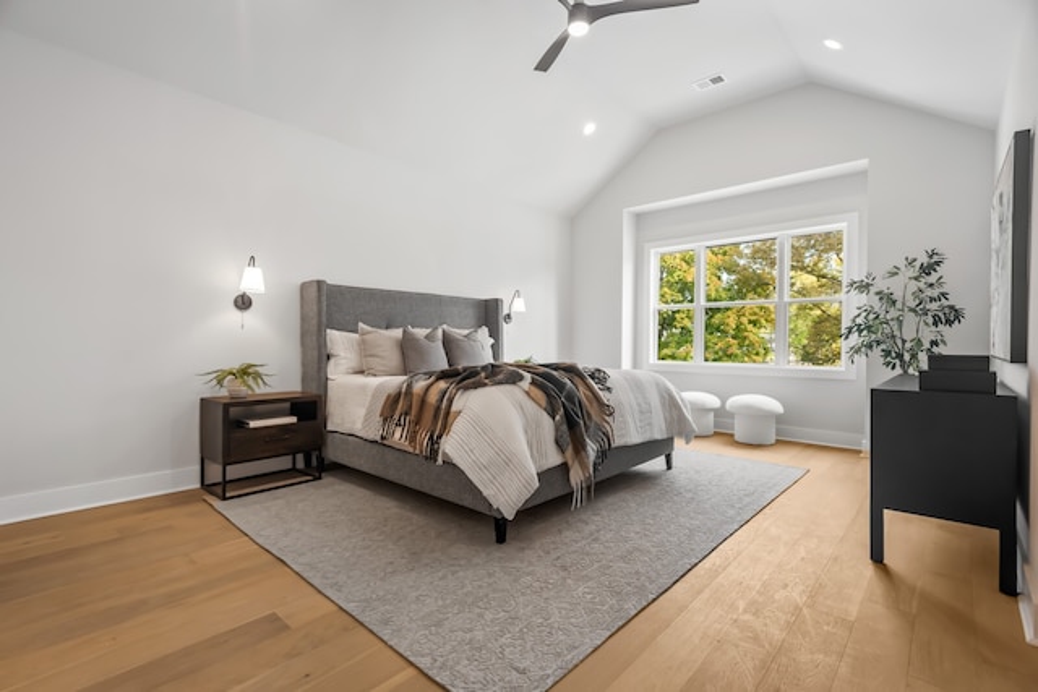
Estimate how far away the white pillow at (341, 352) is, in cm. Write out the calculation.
Edge pixels: (330, 328), (330, 377)
Real span ≈ 37.1 cm
Apparent span = 377 - 328 = 49 px
Focal length ≈ 500 px
Distance from the camera = focal length * real span / apparent span = 500 * 37.1 / 49 = 378.6 cm
